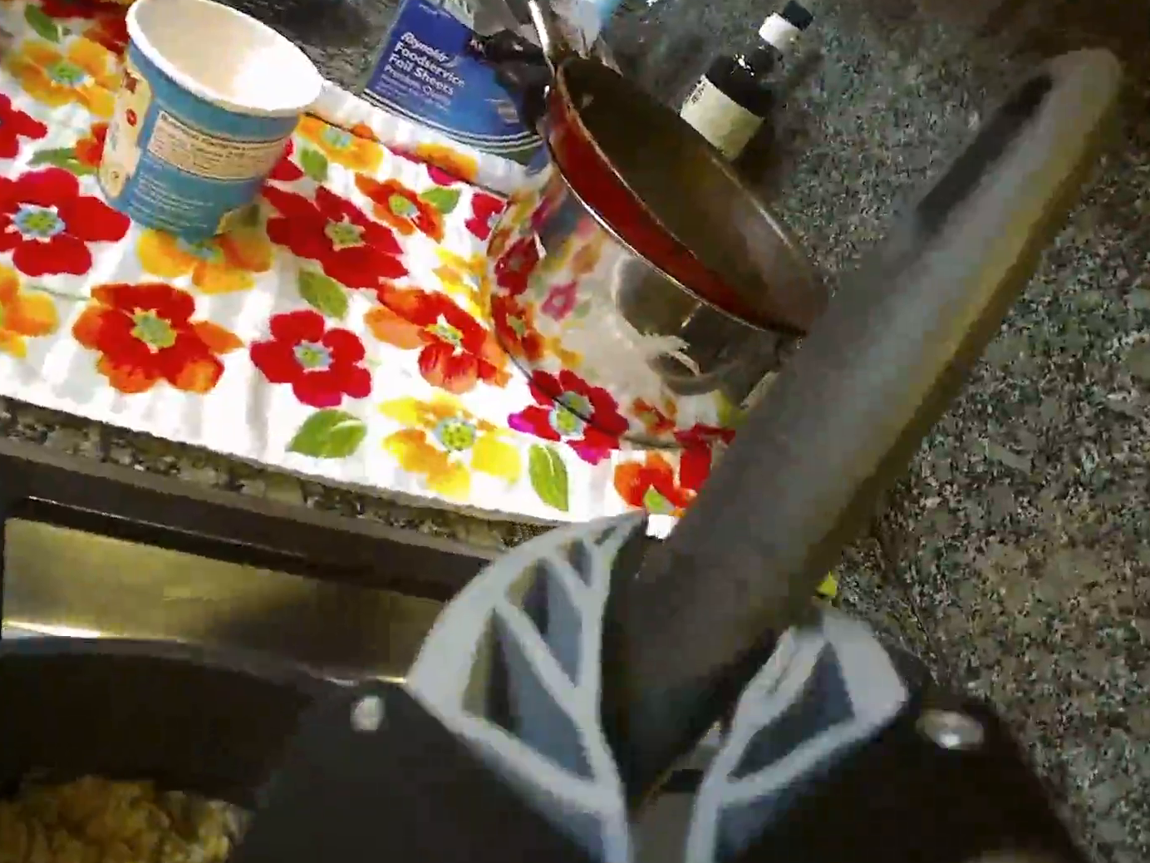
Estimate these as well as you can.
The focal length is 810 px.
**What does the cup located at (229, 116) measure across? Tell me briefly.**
0.073 m, roughly.

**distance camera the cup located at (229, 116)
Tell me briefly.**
Estimated at 0.324 m.

